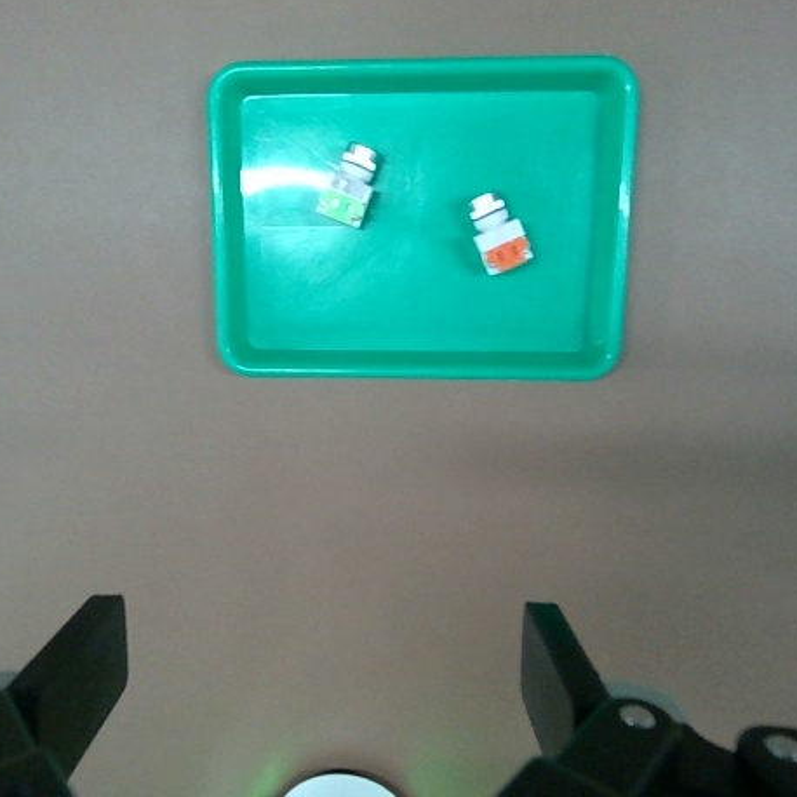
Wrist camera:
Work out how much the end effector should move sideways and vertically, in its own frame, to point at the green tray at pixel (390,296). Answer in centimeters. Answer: The gripper should go 2.9 cm right and 10.3 cm up.
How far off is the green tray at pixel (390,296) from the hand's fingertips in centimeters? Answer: About 44.1 cm from the green tray.
